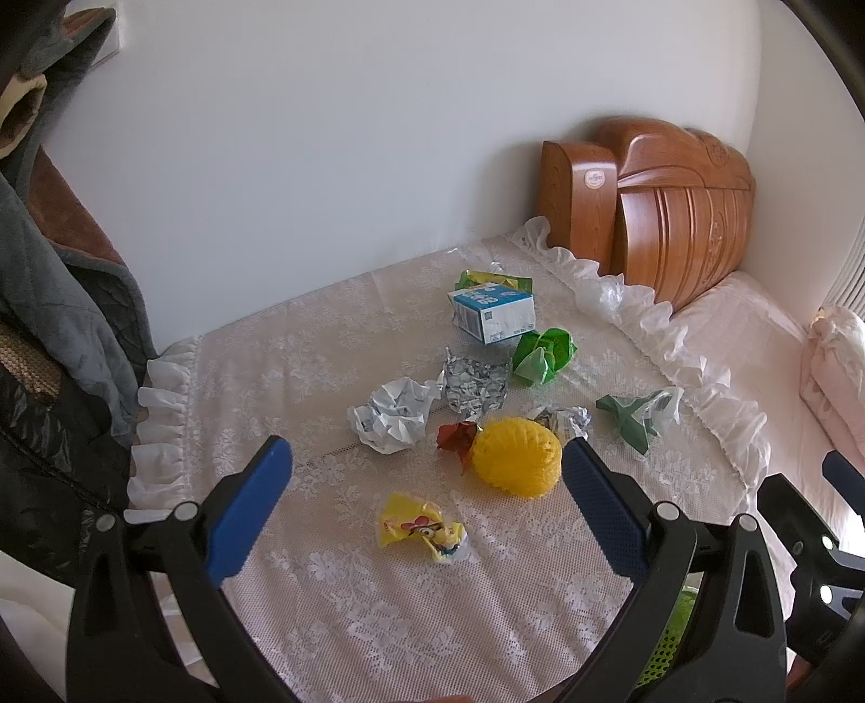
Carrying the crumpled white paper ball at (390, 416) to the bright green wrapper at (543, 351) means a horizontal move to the right in the frame.
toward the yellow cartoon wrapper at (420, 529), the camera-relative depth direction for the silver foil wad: closer
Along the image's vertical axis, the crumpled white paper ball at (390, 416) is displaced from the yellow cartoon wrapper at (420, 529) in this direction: up.
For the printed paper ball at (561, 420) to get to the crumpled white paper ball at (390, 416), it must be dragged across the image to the left.
